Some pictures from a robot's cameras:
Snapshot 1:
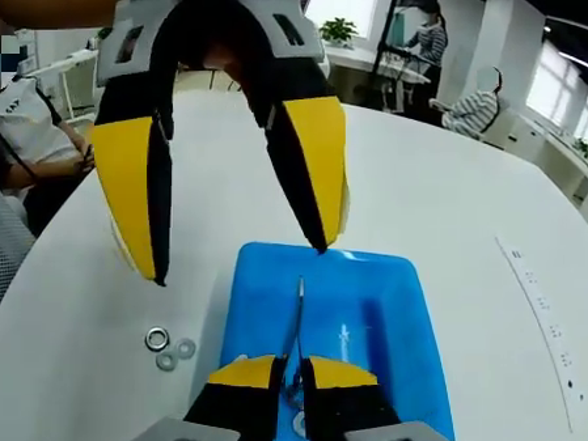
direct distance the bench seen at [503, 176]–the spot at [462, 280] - 44.6 centimeters.
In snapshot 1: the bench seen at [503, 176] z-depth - 51.4 centimeters.
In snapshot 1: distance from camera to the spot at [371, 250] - 26.5 centimeters.
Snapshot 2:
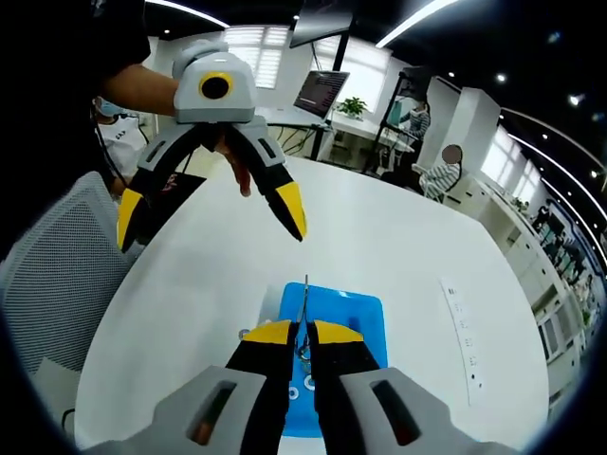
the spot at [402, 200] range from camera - 61.9 centimeters.
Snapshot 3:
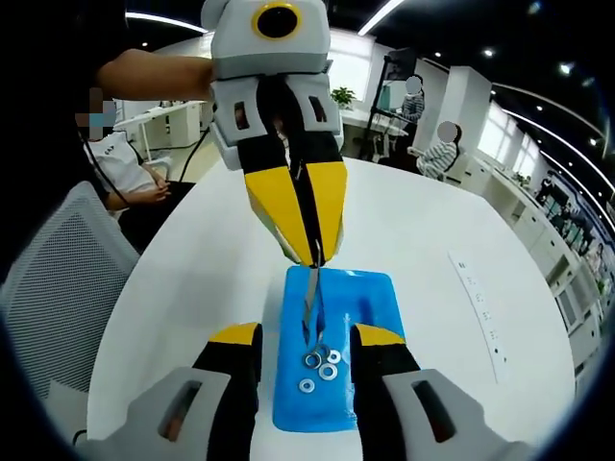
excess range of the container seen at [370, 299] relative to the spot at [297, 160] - 14.0 centimeters.
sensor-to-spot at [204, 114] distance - 304.5 centimeters.
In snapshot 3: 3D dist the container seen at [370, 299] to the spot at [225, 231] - 24.4 centimeters.
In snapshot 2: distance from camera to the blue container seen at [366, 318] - 23.5 centimeters.
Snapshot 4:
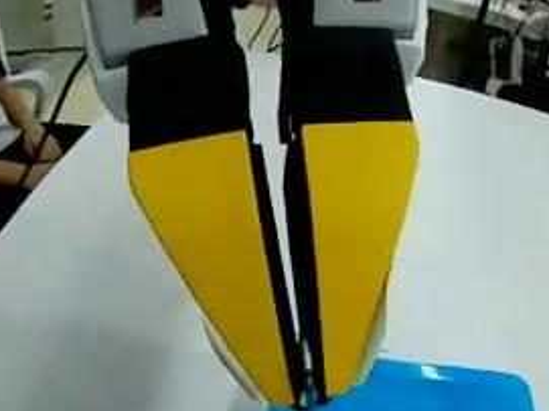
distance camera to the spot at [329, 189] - 7.0 centimeters.
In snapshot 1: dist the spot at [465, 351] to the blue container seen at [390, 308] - 8.9 centimeters.
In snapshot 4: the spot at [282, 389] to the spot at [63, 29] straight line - 365.2 centimeters.
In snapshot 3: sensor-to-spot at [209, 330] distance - 19.3 centimeters.
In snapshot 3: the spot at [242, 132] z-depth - 9.2 centimeters.
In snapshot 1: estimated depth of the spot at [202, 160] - 35.1 centimeters.
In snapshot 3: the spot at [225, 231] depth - 31.8 centimeters.
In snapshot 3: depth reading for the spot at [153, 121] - 237.1 centimeters.
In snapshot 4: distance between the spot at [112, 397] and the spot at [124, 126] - 30.7 centimeters.
